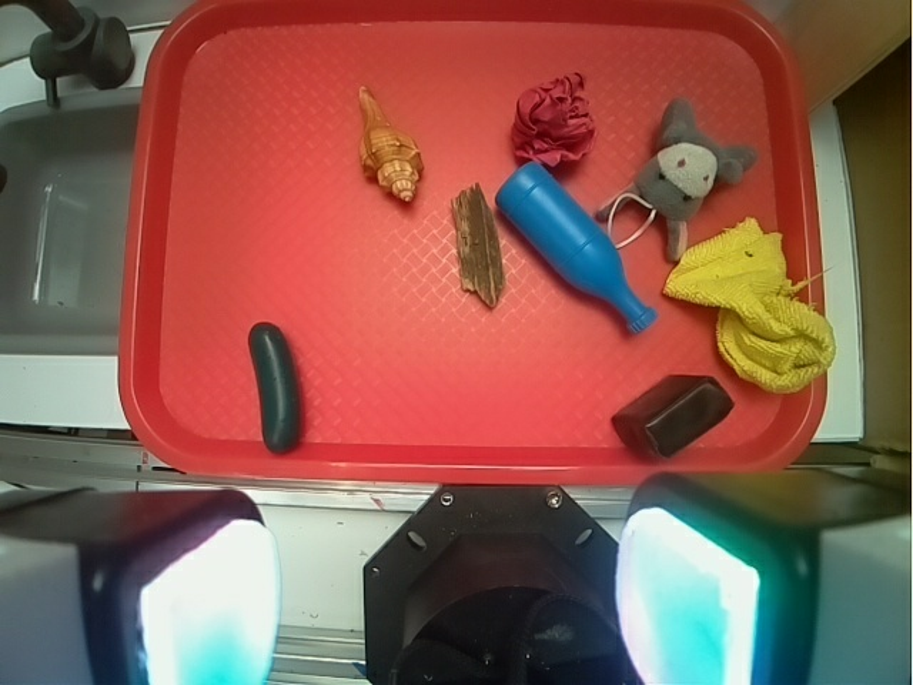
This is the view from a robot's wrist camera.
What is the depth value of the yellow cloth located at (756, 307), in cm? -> 24.3
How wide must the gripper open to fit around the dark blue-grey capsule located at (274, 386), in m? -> 0.023
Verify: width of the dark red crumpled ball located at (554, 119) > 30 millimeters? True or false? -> true
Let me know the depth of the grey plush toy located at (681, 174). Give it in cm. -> 24.7
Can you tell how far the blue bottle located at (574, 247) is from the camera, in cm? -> 25.7
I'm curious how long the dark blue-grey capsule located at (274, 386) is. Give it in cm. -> 7.3
